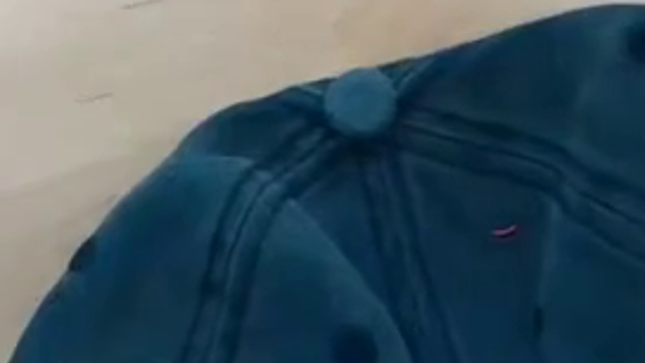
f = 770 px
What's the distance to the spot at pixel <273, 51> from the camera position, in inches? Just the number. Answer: 9.3
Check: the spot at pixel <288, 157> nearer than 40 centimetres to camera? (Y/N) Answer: Y
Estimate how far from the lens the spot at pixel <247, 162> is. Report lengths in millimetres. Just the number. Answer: 192
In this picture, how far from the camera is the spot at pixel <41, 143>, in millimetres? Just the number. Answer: 235
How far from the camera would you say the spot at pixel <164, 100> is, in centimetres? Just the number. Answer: 23.5
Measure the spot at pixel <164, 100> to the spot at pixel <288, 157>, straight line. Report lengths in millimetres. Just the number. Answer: 56
